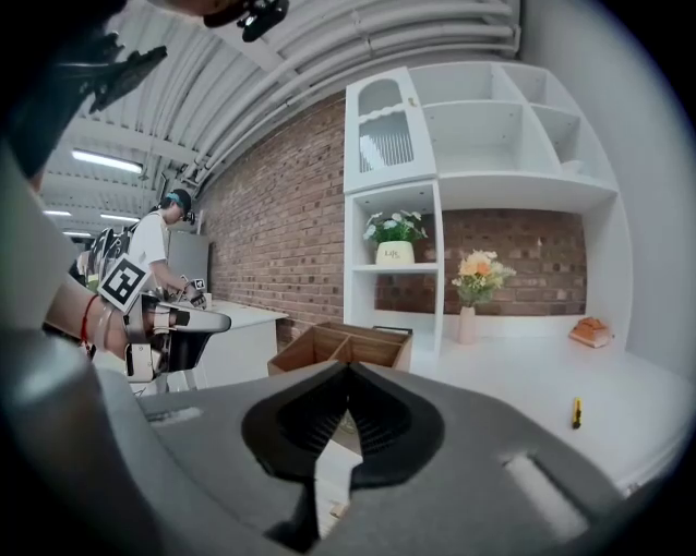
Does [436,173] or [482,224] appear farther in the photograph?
[482,224]

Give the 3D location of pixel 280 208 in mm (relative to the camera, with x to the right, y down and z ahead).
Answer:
(-508, -525, 1140)

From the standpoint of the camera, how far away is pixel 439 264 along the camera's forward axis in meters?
0.395

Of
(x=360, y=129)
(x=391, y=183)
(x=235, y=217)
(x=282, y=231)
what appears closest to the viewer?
(x=391, y=183)

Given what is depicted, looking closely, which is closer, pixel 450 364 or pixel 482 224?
pixel 450 364

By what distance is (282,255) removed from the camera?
111.7 cm

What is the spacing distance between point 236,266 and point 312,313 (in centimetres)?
103.5

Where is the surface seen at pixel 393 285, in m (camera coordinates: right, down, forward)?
(0.214, 0.034, 0.759)

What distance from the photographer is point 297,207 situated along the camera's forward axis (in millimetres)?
1062

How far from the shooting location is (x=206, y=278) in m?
1.678

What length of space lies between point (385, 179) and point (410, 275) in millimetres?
433

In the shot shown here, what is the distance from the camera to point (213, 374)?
2.025 feet

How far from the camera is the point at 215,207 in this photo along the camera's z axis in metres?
1.815

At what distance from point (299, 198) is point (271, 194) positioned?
0.364m

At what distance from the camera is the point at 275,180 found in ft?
3.911

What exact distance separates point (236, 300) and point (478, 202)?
191.1cm

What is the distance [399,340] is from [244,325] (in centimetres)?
85.1

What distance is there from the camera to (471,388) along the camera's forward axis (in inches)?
9.83

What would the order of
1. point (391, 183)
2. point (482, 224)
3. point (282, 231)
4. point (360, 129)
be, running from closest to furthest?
1. point (391, 183)
2. point (360, 129)
3. point (482, 224)
4. point (282, 231)

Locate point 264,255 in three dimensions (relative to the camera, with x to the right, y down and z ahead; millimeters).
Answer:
(-661, -177, 1214)

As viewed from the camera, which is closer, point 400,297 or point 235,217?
point 400,297

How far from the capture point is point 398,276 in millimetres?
749

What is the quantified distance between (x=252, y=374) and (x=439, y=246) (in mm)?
1117
